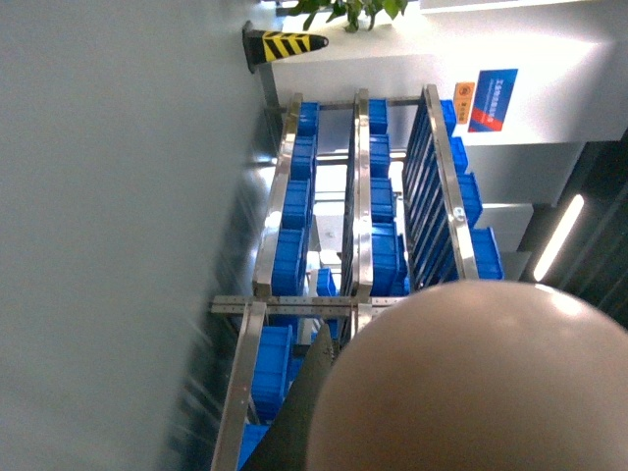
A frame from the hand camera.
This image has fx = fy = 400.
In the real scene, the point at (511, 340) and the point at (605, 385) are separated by 16 mm, point to point.
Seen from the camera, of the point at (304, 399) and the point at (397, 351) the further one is the point at (304, 399).
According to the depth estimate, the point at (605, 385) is 69 mm from the camera.
